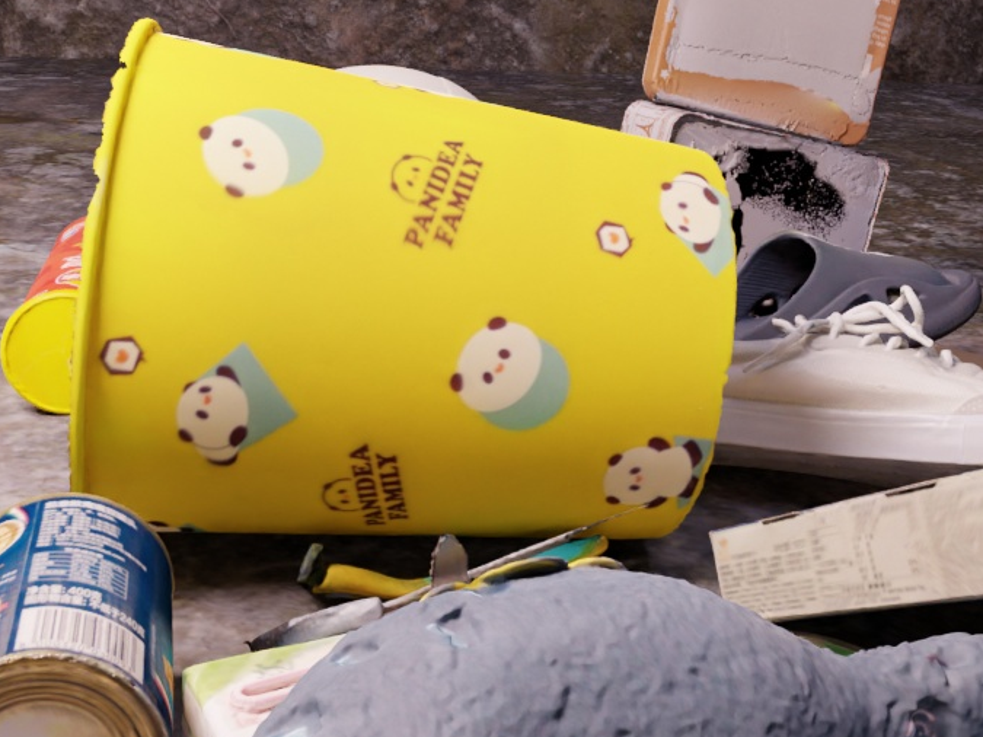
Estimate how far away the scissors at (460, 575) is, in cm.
46.8
